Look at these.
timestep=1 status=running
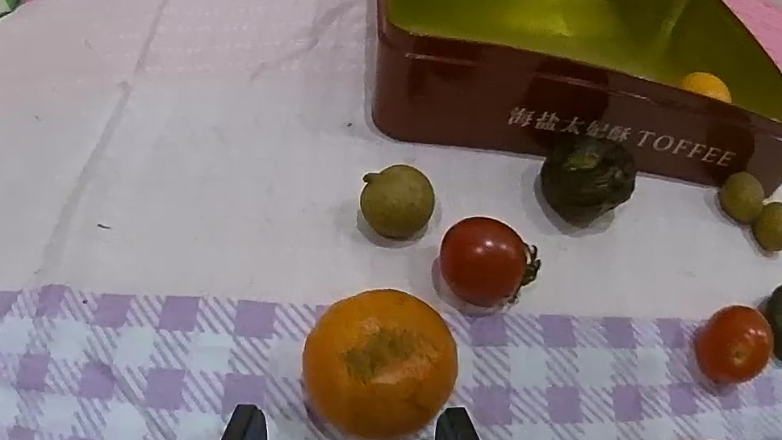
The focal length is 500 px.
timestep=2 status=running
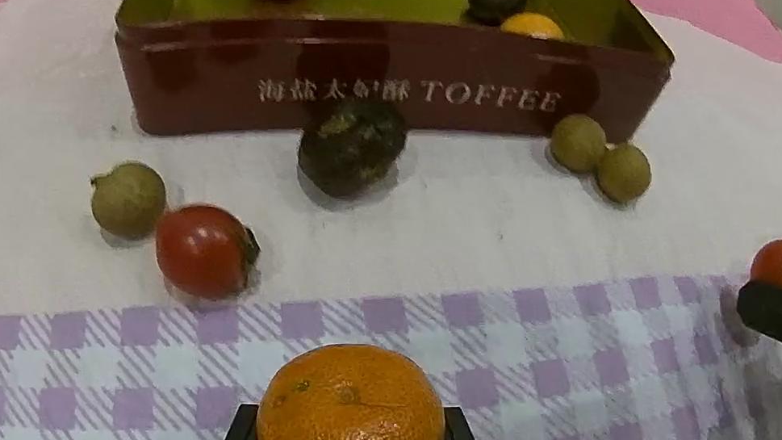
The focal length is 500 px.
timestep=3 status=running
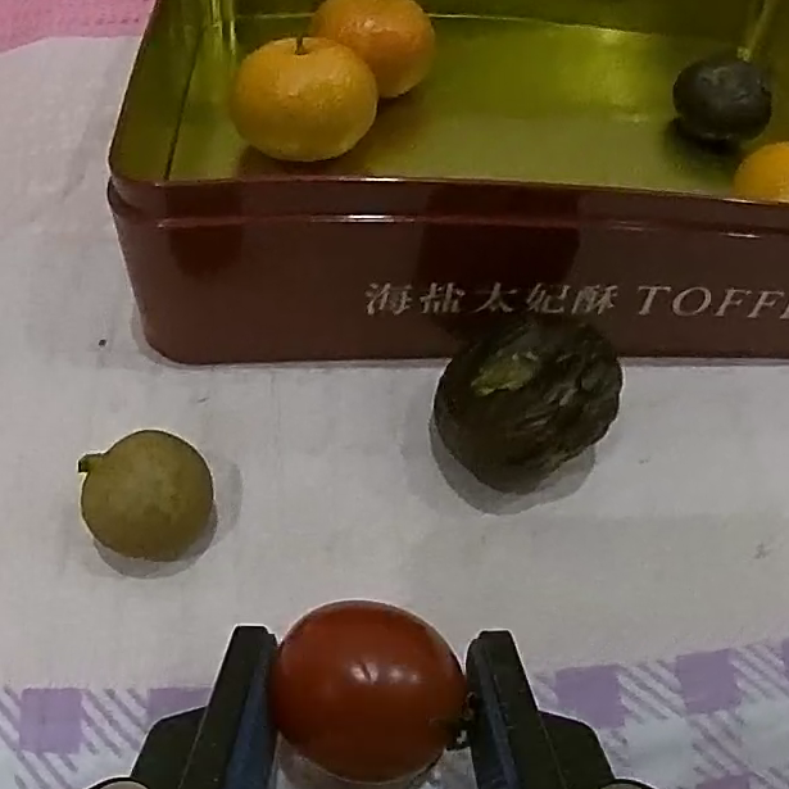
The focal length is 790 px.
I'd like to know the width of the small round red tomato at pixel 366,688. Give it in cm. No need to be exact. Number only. 3
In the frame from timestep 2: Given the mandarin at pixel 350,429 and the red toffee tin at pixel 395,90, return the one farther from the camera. red toffee tin
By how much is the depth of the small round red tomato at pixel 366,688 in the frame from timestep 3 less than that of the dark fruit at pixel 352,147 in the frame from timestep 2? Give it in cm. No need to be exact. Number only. 5
